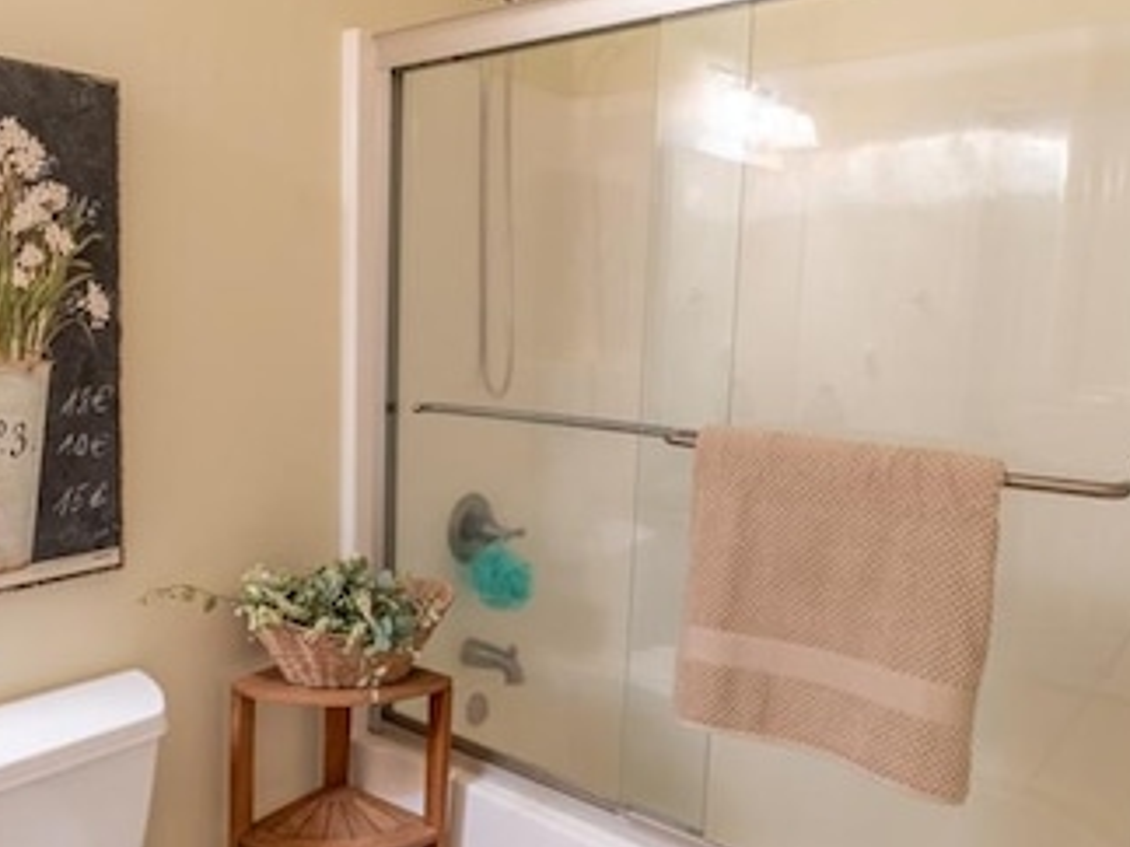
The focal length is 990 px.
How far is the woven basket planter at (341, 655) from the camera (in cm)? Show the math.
Edge pixels: (266, 658), (453, 599)
Real size ≈ 35.0 cm
Size in the image = √((453 − 266)² + (658 − 599)²) = 196 px
Depth = focal length × real size ÷ size in the image = 990 × 35.0 ÷ 196 = 176.8 cm
